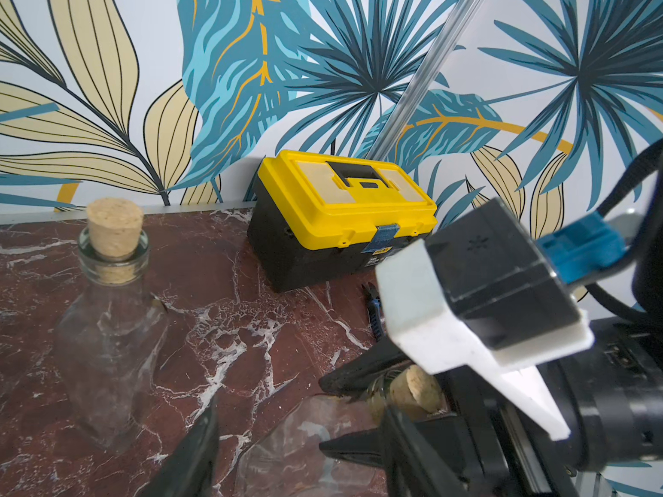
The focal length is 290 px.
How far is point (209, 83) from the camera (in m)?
0.45
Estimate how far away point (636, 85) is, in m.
0.45
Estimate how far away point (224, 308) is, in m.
0.45
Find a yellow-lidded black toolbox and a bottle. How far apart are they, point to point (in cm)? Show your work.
Yellow-lidded black toolbox: at (340, 210), depth ≈ 41.8 cm
Bottle: at (111, 330), depth ≈ 16.4 cm
Difference across the image ≈ 19.3 cm
Depth difference = 41.8 − 16.4 = 25.4 cm
Straight-line distance = √(difference across the image² + depth difference²) = √(19.3² + 25.4²) = 31.9 cm
